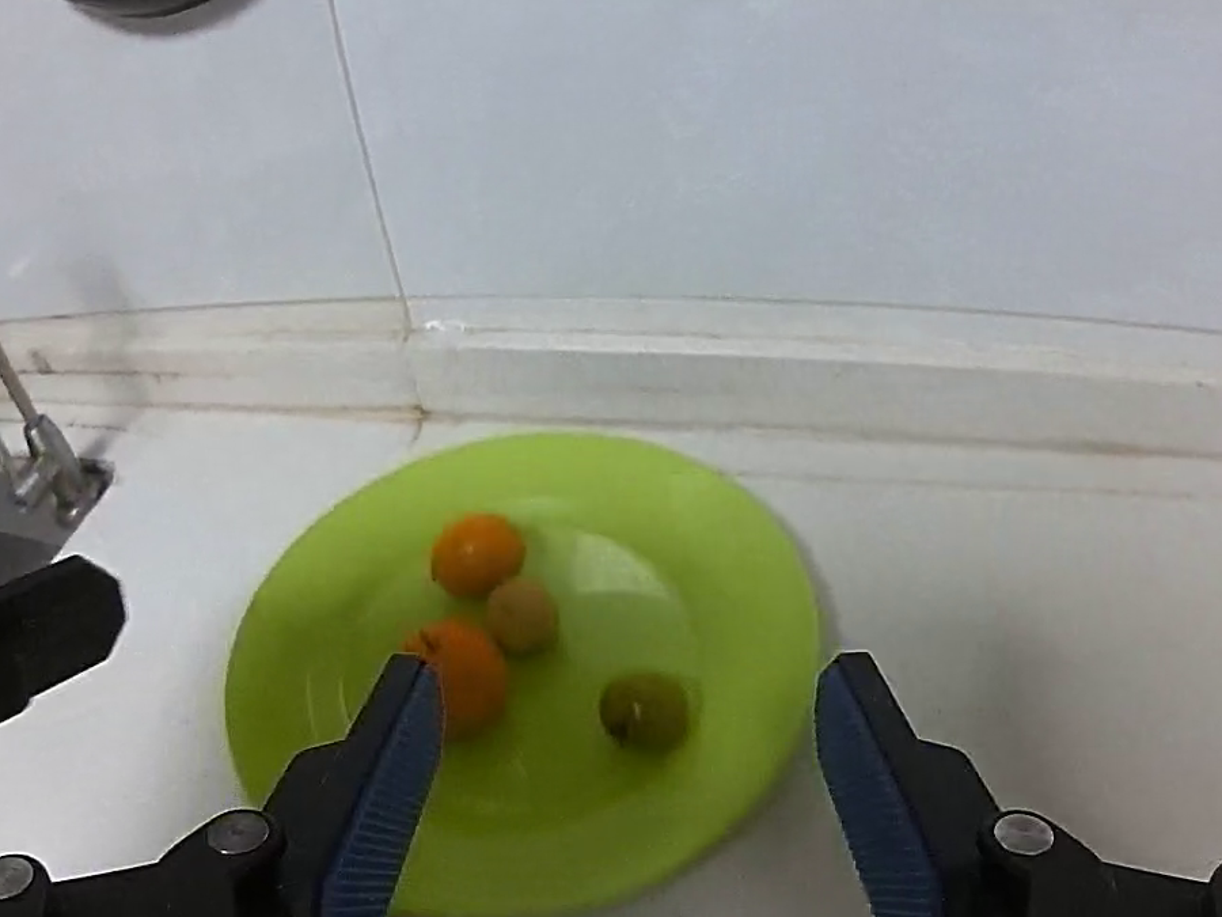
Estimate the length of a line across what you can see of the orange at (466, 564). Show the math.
Physical size ≈ 3.6 cm
Edges: (443, 588), (508, 523)
Size in the image = √((508 - 443)² + (588 - 523)²) = 92 px
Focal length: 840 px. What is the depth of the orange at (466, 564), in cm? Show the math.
Distance = focal length · physical size / size in the image = 840 · 3.6 / 92 = 32.9 cm
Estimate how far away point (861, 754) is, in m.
0.09
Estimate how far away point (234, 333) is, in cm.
44.0
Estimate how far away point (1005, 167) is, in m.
0.30
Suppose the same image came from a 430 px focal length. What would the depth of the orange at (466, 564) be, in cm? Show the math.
Distance = focal length · physical size / size in the image = 430 · 3.6 / 92 = 16.8 cm
